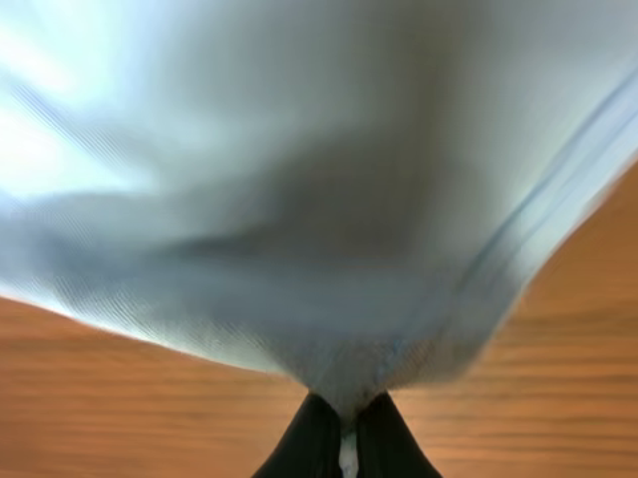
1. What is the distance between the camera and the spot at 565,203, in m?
0.110m
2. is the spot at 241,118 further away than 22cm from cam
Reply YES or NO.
NO
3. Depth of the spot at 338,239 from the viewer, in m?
0.125m
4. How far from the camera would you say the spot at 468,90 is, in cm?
10.0cm
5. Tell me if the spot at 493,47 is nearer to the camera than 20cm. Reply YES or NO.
YES
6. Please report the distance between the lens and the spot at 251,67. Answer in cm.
10.5cm
